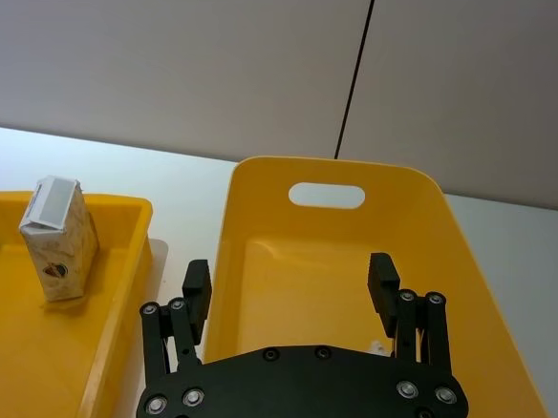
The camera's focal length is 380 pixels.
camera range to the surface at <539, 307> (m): 0.434
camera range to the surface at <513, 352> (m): 0.253
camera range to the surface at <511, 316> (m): 0.422
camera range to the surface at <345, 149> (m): 0.533
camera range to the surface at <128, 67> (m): 0.475
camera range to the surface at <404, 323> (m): 0.145
